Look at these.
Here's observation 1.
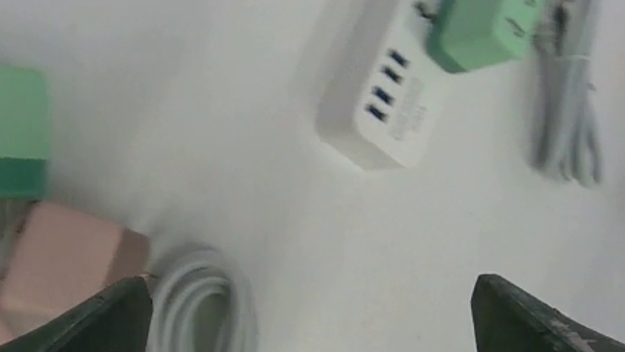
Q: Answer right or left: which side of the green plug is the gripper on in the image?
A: Left
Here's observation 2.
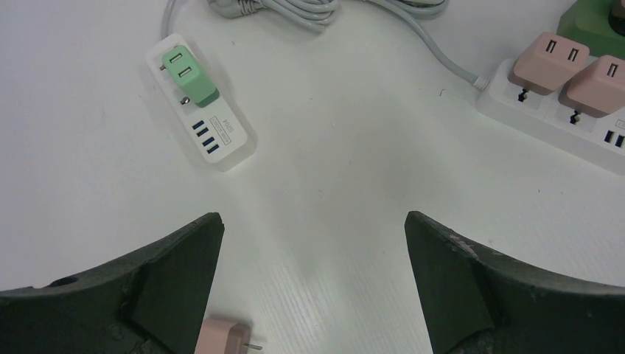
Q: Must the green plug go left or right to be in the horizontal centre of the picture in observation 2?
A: Right
